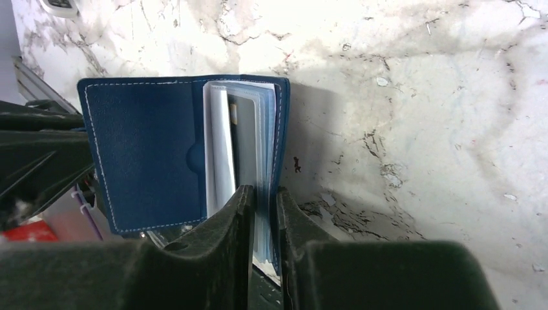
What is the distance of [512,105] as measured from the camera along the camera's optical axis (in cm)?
9.7

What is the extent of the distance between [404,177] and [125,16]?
0.260 meters

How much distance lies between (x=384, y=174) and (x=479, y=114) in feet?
0.146

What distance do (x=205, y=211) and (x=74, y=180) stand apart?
0.090m

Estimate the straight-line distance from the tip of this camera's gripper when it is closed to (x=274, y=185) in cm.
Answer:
1.4

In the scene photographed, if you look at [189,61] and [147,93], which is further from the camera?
[189,61]

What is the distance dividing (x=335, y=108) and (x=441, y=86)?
0.155 feet

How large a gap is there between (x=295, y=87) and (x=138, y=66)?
0.560ft

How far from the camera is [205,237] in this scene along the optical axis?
0.263 ft

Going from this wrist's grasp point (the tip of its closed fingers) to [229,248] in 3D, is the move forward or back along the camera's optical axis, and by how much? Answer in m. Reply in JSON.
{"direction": "back", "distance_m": 0.077}

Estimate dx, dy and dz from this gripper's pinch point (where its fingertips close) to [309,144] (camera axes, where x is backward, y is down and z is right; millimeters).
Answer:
(-5, -25, 24)

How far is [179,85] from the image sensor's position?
159 mm

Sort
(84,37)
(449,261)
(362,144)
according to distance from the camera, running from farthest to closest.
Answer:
(84,37) → (362,144) → (449,261)

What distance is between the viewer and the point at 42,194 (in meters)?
0.185

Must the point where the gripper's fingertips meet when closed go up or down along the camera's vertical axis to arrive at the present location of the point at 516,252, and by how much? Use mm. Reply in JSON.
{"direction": "down", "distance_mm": 18}

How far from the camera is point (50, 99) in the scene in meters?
0.423

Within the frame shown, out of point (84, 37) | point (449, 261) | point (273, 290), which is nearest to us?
point (449, 261)

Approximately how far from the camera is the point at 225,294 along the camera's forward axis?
0.064m

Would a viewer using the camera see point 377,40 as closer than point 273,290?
Yes

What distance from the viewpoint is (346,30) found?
0.127 m

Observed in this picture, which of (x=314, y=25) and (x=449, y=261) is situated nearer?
(x=449, y=261)

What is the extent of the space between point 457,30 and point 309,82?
6.6 cm

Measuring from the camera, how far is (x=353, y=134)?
13.7cm

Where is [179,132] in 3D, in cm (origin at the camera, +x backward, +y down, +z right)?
(-17.0, -1.5, -5.8)

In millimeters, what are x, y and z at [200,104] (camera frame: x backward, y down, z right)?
(-166, -31, -44)

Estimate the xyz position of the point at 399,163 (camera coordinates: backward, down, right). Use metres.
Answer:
(-0.126, 0.003, 0.056)

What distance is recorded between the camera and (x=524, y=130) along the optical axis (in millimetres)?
97
